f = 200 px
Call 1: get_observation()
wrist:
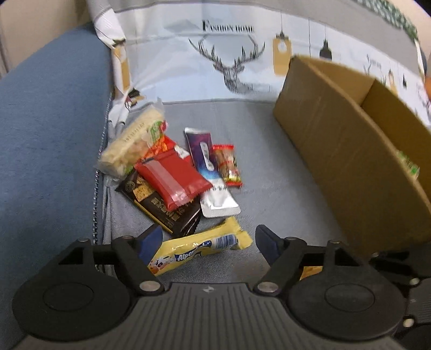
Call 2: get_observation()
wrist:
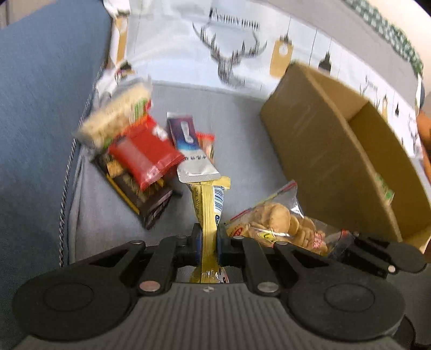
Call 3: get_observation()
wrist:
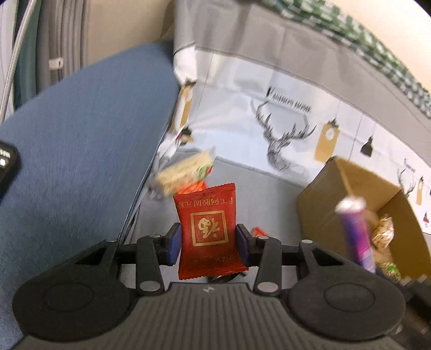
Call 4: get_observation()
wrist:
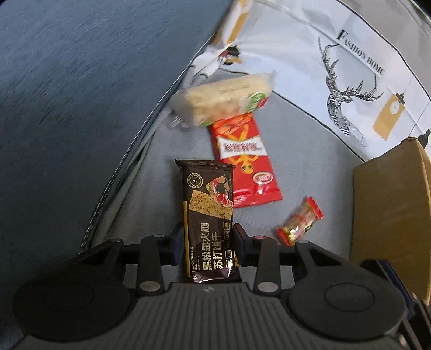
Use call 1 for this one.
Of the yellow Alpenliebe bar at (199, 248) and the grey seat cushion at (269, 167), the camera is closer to the yellow Alpenliebe bar.
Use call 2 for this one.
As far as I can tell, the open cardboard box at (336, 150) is 8.0 inches from the camera.
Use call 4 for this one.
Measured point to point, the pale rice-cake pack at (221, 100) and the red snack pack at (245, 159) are 2.6 inches apart.
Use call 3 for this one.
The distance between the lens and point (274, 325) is 1.7 inches.
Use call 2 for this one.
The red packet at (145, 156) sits 8.2 inches from the camera.
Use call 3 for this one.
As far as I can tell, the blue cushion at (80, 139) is 5.8 inches from the camera.
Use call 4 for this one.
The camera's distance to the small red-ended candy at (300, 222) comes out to 8.0 inches.
